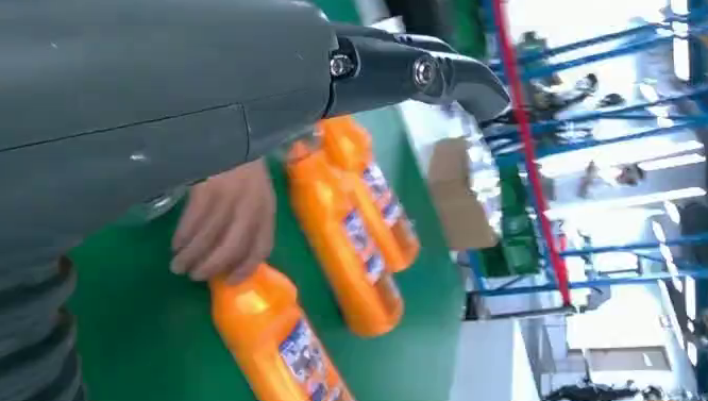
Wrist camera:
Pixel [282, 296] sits 0.394 meters from the camera.
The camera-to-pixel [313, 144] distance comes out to 0.503 meters.
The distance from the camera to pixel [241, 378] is 0.420 meters.
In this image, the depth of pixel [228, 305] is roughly 0.373 meters.
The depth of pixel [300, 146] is 0.490 meters.
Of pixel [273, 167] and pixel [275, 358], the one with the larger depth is pixel [273, 167].
